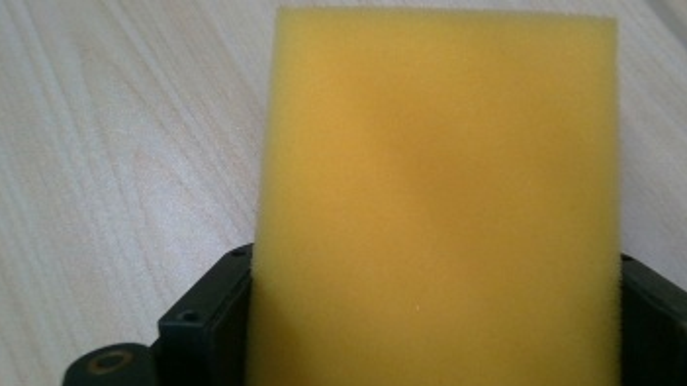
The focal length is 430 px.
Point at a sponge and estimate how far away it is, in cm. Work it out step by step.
Location: (437, 196)
Endpoints: (257, 239), (617, 239)
Apparent span = 617 - 257 = 360 px
True span: about 6.6 cm
Depth = focal length * true span / apparent span = 430 * 6.6 / 360 = 7.9 cm
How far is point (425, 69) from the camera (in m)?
0.08
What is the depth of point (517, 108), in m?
0.08
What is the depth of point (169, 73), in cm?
13.0
